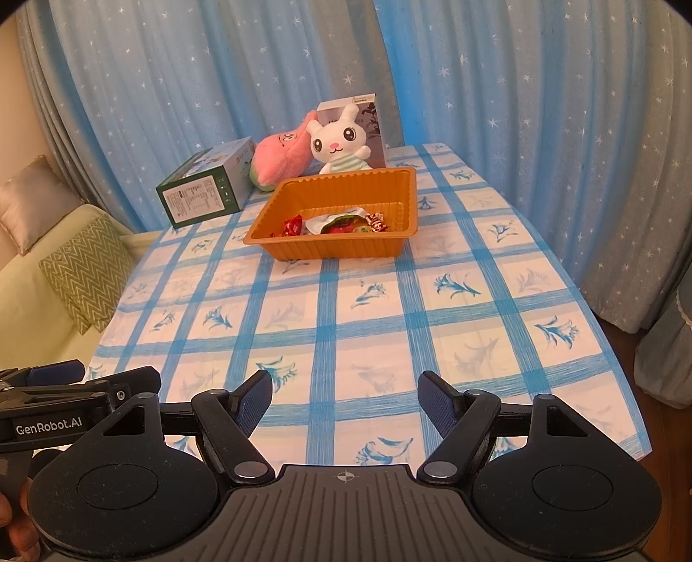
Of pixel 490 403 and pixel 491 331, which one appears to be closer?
pixel 490 403

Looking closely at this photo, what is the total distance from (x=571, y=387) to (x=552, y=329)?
0.276 feet

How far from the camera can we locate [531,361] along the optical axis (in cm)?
31.5

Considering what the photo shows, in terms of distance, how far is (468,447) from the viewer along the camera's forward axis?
64 mm

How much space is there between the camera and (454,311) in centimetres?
39.3

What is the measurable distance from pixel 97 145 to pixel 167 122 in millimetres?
490

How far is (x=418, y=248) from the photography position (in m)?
0.498

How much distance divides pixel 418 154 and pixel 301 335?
2.021 feet

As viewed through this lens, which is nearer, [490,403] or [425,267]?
[490,403]

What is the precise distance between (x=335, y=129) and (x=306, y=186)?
0.138 m

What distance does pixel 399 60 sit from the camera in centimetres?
70.7

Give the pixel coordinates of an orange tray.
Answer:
(303, 251)

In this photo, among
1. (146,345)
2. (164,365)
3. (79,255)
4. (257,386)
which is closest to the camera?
(257,386)

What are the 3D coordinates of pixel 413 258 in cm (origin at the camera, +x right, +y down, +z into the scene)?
(10.3, -6.1, 48.2)

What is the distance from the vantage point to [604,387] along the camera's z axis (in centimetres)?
26.1

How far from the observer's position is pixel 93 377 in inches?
16.60

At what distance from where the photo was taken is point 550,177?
31.12 inches

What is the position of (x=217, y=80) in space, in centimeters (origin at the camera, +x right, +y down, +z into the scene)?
(-41.1, -70.5, 80.9)
